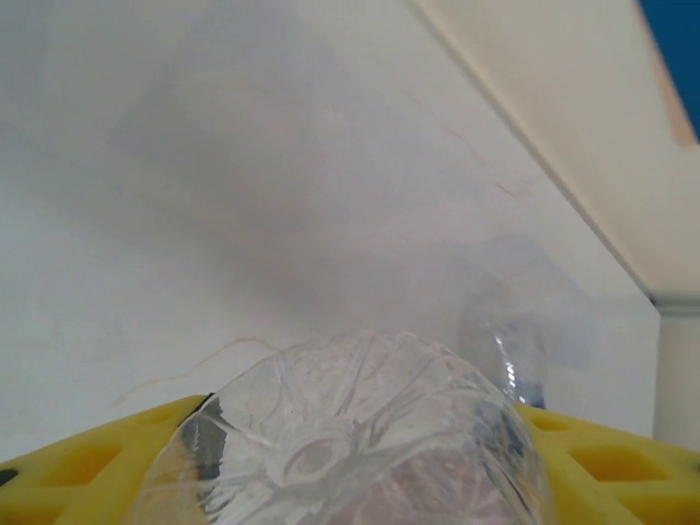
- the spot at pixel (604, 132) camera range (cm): 44.8
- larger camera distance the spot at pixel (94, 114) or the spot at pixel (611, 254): spot at pixel (611, 254)
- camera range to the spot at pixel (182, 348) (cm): 21.3
